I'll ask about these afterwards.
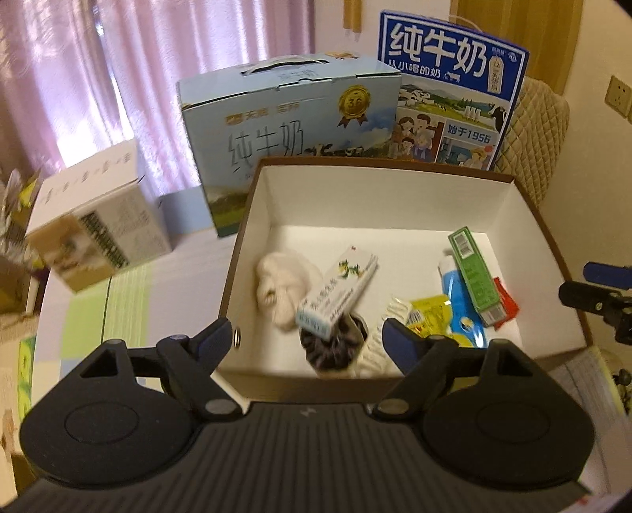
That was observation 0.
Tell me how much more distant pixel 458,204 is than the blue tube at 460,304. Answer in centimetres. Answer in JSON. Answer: {"result_cm": 5.0}
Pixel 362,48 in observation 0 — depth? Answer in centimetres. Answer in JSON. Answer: {"result_cm": 68.4}
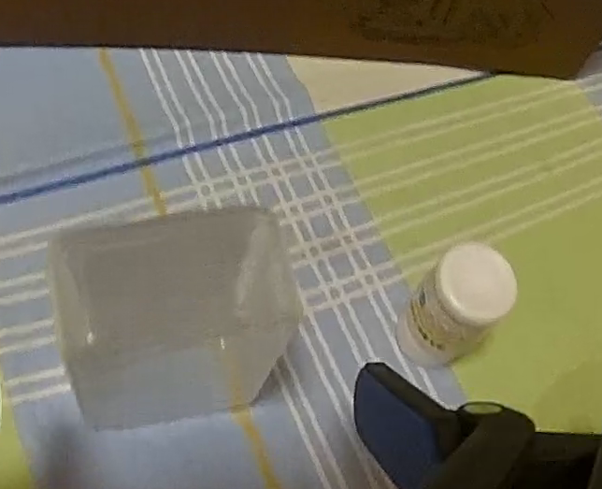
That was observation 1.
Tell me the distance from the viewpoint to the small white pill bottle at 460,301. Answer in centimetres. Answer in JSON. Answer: {"result_cm": 21.1}
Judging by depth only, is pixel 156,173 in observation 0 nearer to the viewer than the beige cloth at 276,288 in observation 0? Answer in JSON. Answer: {"result": false}
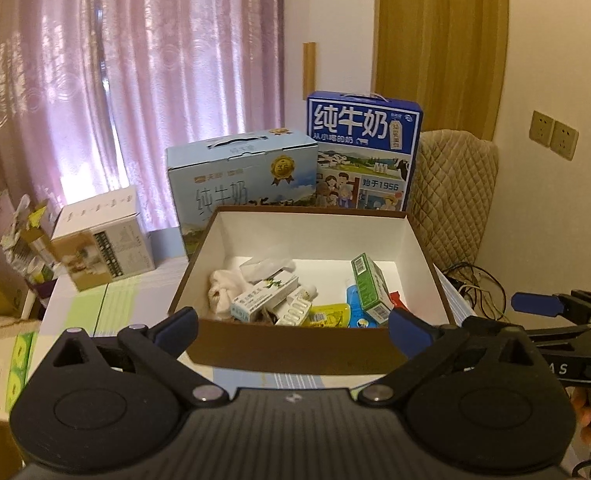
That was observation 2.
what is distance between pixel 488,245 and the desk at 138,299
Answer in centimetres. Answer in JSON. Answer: {"result_cm": 110.6}
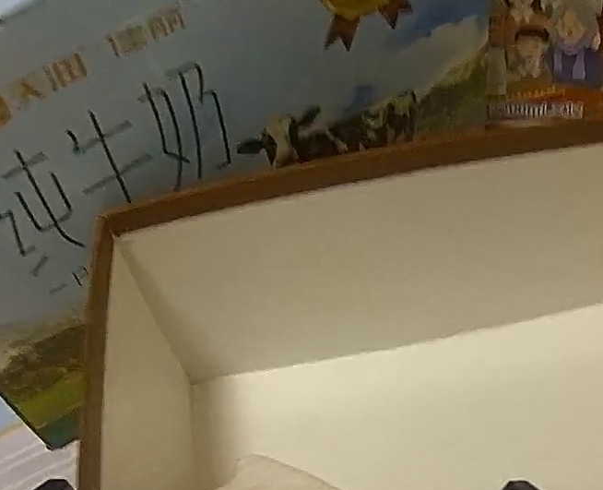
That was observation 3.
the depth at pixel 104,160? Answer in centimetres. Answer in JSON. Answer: {"result_cm": 23.9}
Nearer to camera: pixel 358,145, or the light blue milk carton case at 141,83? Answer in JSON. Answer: {"result": "light blue milk carton case at 141,83"}
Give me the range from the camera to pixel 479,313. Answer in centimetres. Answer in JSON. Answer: {"result_cm": 31.4}
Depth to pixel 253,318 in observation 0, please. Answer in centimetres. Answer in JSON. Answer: {"result_cm": 30.7}
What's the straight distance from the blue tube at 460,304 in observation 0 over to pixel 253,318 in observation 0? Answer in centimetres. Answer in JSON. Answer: {"result_cm": 24.5}
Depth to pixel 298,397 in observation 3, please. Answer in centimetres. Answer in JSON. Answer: {"result_cm": 31.7}
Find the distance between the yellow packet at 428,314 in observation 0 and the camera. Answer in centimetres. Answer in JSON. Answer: {"result_cm": 32.0}
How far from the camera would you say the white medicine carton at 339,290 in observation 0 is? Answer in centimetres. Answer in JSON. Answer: {"result_cm": 30.5}
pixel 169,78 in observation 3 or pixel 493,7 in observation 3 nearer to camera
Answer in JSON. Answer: {"result": "pixel 169,78 in observation 3"}
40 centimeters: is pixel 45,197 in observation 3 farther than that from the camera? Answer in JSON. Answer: {"result": false}
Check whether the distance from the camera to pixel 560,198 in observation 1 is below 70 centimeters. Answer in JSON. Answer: {"result": true}
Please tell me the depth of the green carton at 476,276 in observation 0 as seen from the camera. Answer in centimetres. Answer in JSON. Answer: {"result_cm": 29.9}
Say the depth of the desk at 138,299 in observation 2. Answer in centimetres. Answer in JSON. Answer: {"result_cm": 47.6}
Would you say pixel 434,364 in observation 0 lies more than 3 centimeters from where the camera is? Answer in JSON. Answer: {"result": true}
